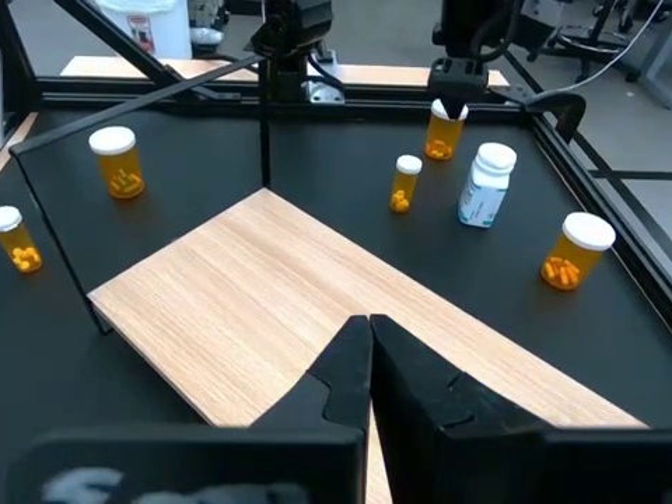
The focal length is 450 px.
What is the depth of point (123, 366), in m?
0.368
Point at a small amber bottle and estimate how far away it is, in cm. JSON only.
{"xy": [4, 224], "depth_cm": 38.8}
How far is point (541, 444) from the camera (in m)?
0.035
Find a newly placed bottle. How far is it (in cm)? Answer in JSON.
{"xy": [483, 193], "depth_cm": 47.9}
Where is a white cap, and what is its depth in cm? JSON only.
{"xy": [590, 231], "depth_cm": 41.6}
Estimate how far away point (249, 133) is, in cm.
61.8
